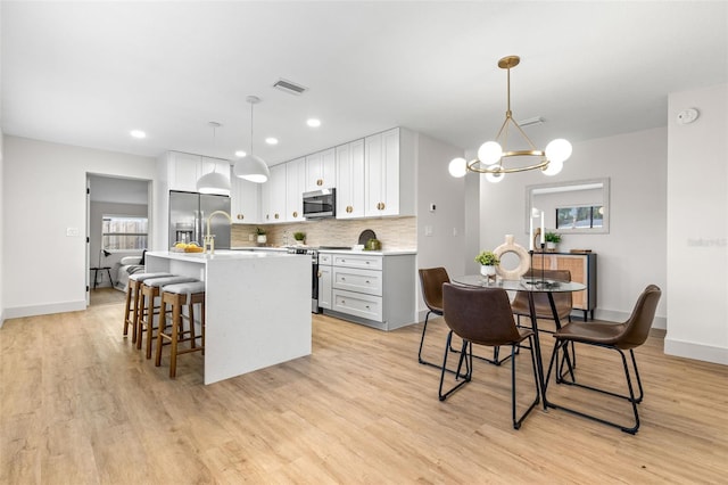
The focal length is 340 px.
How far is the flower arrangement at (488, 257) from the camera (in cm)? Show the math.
Endpoints: (475, 258), (498, 258)
True size: about 18.3 cm
Size in the image = 498 - 475 = 23 px
Distance = focal length * true size / size in the image = 340 * 18.3 / 23 = 270.5 cm
